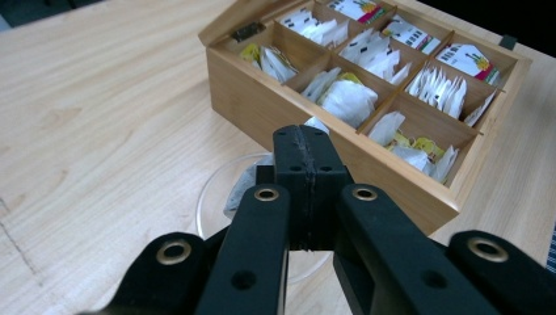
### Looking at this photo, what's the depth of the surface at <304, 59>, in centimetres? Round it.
28

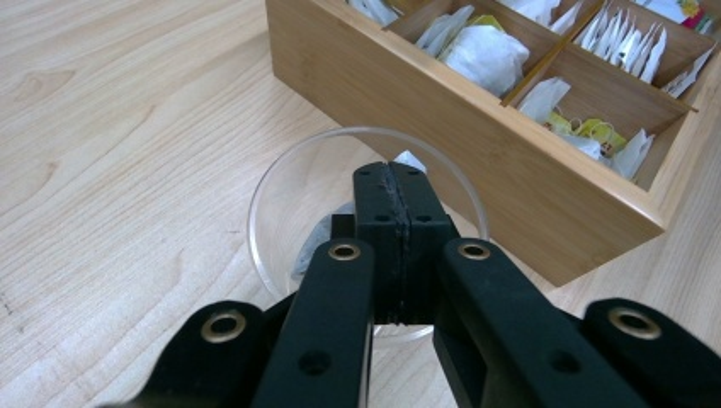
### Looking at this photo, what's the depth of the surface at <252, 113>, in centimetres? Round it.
24

